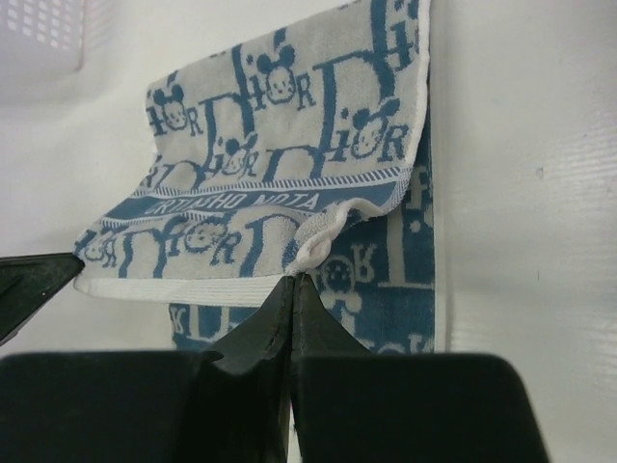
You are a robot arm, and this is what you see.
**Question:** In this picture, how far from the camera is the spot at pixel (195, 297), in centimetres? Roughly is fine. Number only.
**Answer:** 20

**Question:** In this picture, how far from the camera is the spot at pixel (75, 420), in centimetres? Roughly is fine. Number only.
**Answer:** 3

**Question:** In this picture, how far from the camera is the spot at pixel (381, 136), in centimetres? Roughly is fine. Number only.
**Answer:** 23

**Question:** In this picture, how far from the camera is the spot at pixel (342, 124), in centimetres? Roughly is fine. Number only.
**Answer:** 24

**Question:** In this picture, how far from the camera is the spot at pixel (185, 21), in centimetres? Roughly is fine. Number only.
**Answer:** 34

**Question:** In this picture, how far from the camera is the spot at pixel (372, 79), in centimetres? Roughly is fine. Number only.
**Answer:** 23

